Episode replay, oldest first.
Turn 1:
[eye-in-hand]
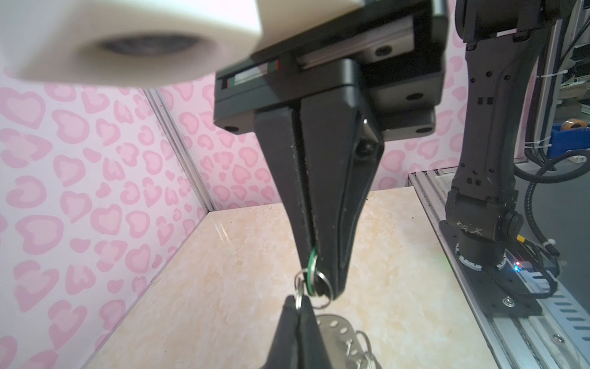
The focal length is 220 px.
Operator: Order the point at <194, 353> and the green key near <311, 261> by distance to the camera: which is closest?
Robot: Should be the green key near <311, 261>.
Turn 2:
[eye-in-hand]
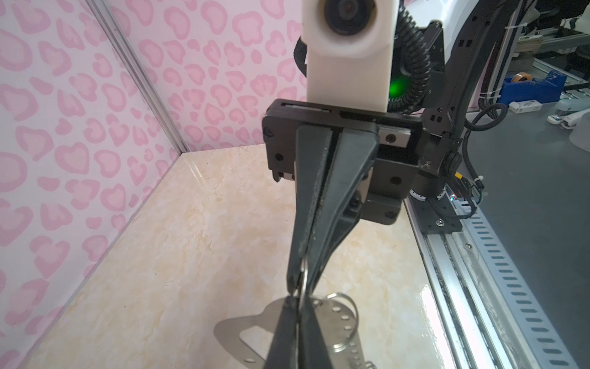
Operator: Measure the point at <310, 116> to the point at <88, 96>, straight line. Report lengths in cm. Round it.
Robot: Approximately 71 cm.
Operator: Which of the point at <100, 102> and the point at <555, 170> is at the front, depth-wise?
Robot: Should be the point at <555, 170>.
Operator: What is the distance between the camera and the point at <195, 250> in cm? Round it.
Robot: I'd say 51 cm.
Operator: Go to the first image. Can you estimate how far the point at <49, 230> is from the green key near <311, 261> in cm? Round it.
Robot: Estimated: 62 cm.
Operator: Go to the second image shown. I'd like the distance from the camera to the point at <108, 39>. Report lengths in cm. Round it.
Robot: Looks like 63 cm.
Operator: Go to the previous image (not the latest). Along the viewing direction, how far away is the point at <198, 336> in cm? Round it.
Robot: 44 cm, roughly.
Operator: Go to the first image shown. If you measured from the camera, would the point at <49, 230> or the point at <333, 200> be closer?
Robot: The closer one is the point at <333, 200>.
